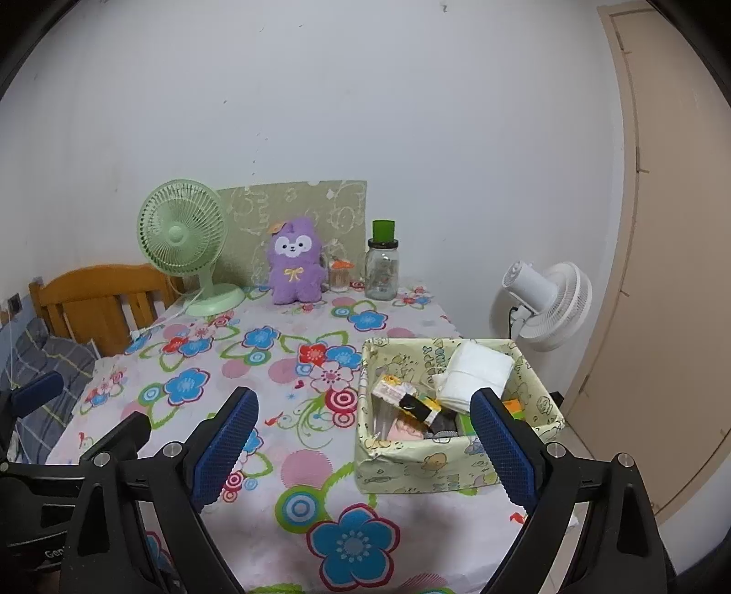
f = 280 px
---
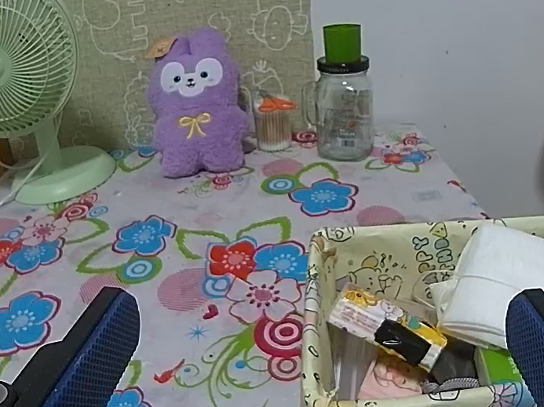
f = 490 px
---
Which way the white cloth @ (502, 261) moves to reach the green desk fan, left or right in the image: left.
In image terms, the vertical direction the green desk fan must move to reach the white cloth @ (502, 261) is down.
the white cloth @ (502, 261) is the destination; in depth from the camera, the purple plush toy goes closer
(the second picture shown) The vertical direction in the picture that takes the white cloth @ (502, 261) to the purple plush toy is up.
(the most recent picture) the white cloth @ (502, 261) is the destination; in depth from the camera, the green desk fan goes closer
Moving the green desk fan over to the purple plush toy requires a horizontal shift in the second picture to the right.
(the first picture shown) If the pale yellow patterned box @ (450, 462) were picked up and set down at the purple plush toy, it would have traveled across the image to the left.
